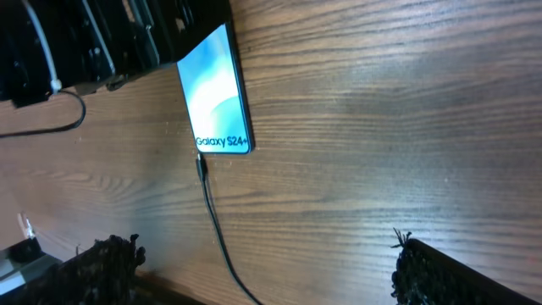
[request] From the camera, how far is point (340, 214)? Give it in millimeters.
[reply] 245mm.
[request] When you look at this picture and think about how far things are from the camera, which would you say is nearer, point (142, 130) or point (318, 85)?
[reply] Point (318, 85).
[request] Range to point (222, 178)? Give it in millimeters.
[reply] 309mm.
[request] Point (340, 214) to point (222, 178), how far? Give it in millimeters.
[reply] 136mm.
